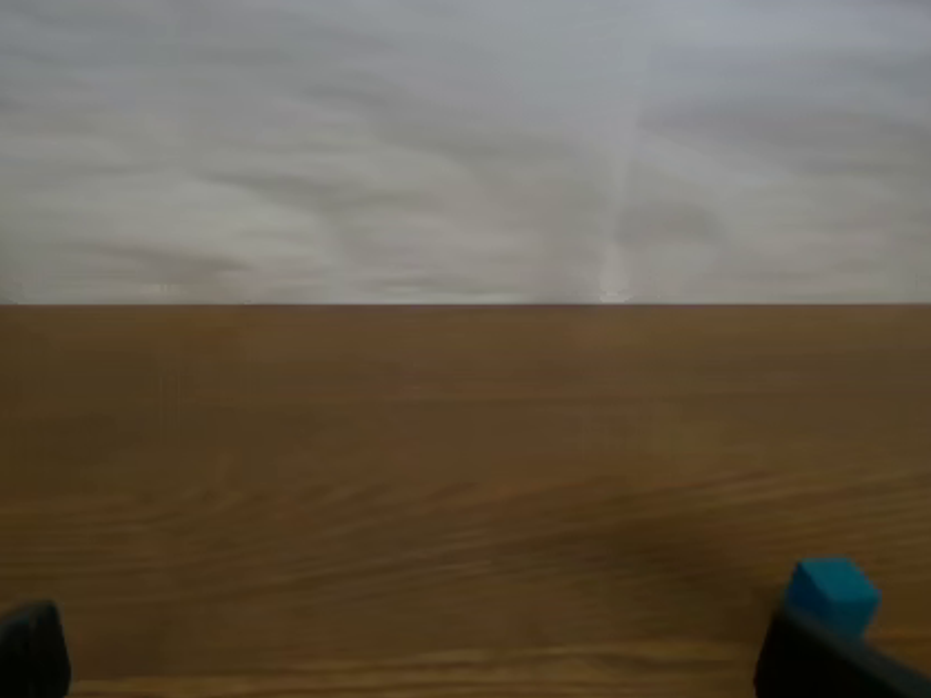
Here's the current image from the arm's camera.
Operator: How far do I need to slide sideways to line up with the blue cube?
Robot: Right by 179 mm
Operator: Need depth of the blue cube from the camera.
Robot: 319 mm
